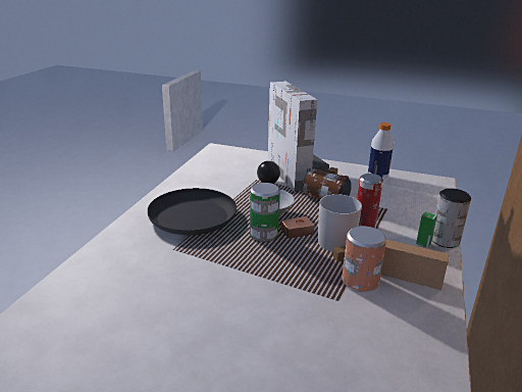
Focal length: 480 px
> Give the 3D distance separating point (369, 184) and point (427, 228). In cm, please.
16.0 cm
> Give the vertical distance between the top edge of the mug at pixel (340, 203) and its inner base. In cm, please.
9.2 cm
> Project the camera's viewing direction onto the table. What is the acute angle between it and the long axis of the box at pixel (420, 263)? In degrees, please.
67°
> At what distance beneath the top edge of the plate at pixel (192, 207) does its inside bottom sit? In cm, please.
2.5 cm
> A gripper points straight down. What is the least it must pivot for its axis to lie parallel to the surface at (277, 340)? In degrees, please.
90°
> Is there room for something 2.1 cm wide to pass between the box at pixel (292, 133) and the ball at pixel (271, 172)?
no
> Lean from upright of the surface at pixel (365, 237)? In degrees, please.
90°
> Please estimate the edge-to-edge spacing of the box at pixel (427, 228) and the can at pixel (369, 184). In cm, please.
9.8 cm
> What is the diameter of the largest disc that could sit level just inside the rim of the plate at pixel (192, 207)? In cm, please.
21.3 cm
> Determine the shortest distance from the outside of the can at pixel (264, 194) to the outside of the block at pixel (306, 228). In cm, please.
1.5 cm
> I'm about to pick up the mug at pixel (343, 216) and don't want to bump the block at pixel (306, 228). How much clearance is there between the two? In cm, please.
1.6 cm
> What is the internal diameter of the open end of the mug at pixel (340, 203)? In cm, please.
8.9 cm
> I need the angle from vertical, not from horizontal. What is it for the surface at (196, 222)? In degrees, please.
90°
